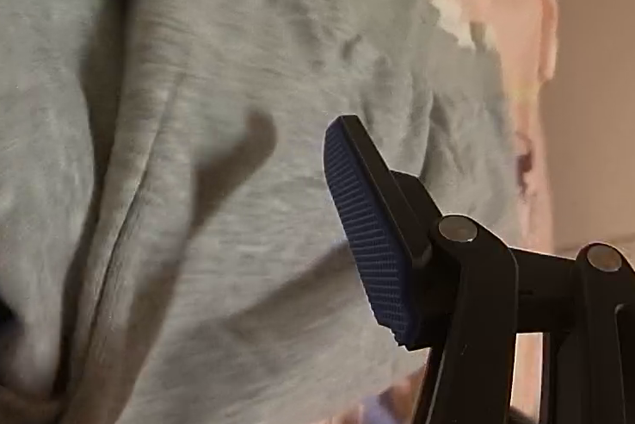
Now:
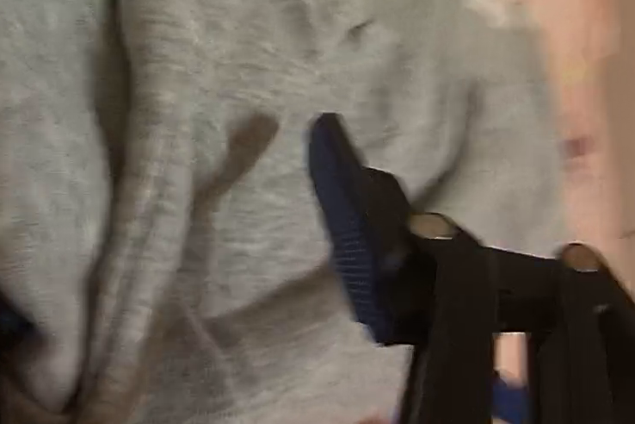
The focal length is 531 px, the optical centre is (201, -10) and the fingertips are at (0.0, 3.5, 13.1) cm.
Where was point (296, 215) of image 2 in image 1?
[294, 220]
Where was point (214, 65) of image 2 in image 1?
[237, 67]
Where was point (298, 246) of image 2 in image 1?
[296, 248]
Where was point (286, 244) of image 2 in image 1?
[287, 247]
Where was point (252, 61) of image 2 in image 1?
[272, 67]
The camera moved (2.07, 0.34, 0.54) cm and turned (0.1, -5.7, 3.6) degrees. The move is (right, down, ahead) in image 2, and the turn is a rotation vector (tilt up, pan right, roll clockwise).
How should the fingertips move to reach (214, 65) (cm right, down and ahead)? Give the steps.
Match in image 1: (237, 67)
Lens distortion: small
Corrected for the turn = (237, 67) rotated by (-0.1, 5.7, -3.6) degrees = (295, 65)
Disparity in x = 295 - 214 = 81 px
Pixels from centre = 295 - 201 = 94 px
Depth = (focal length · move right - pixels from centre · move ahead) / disparity = (531 · 2.07 - 94 · 0.54) / 81 = (1099.17 - 50.76) / 81 = 1048.41 / 81 = 12.9 cm
Right of the camera = (x - centre x) · depth / focal length = (214 - 201) · 12.9 / 531 = 0.3 cm
Down from the camera = (y - centre y) · depth / focal length = (65 - (-10)) · 12.9 / 531 = 1.8 cm
From the fingertips = (right, down, depth) - fingertips = (0.3, 1.8, 12.9) - (0.0, 3.5, 13.1) = (0.3, -1.7, -0.2) cm
Would closing now pinch that exact spot? maybe
